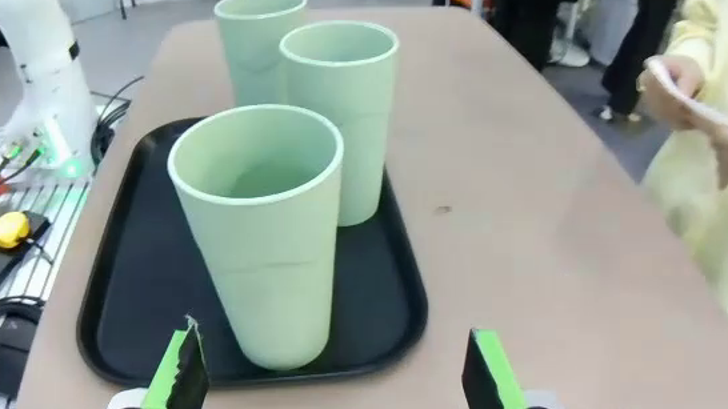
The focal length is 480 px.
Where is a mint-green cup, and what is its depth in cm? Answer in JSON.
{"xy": [255, 171], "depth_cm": 28.8}
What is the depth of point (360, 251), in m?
0.396
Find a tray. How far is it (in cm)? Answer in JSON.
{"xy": [151, 280], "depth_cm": 37.8}
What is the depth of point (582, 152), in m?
0.502
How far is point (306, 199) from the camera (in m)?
0.212
